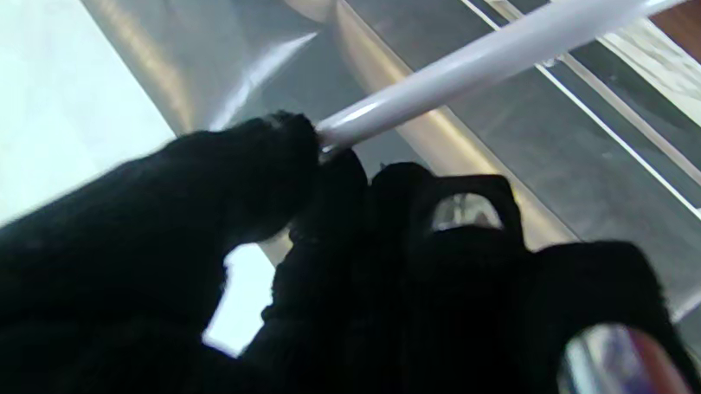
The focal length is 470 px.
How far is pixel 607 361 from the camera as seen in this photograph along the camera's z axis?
64mm

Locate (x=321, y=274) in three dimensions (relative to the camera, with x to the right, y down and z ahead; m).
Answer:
(-0.007, 0.019, 0.116)

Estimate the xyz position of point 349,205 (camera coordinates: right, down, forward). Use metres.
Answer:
(0.000, 0.002, 0.115)

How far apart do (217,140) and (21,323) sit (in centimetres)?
4.3

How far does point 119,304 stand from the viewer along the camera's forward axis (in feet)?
0.21

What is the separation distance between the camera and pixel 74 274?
0.06m

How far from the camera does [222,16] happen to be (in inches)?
20.89

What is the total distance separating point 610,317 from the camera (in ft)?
0.22

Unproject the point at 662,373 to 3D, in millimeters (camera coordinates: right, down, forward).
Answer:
(42, 24, 63)

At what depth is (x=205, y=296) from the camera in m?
0.07

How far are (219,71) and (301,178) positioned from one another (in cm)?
46.3

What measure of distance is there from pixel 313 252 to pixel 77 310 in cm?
6.3

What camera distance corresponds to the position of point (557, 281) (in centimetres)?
7.4

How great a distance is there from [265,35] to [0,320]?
19.57 inches

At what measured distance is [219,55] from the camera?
522mm

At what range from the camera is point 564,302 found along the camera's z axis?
71 millimetres

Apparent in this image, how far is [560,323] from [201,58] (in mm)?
526
